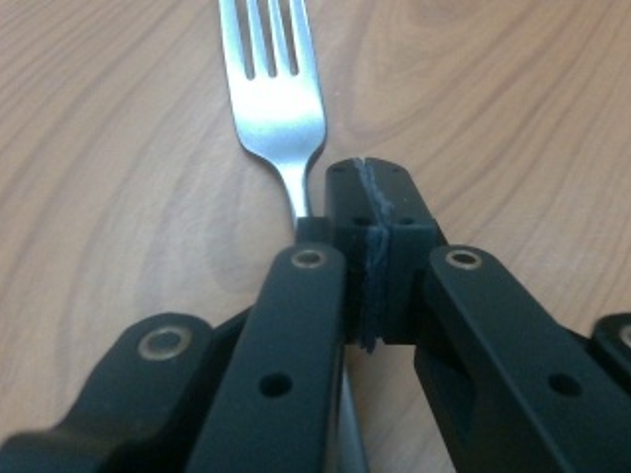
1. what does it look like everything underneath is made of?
it looks like wood, or something with a wood-grain finish.
2. Ranking the surface at column 77, row 259 and the surface at column 551, row 56 by distance from the camera, which comes out farther?
surface at column 551, row 56
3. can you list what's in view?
there's a silver fork and a black gripper over a brown wood-grain surface.
4. What's the z-distance of the fork near column 275, row 93 from the camera, in inches? A rough figure will do.
4
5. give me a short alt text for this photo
a closed black gripper hovers over a metal fork lying on a wood-grain surface.
6. Does the surface at column 436, row 432 or the surface at column 373, row 290 sit farther from the camera?
surface at column 436, row 432
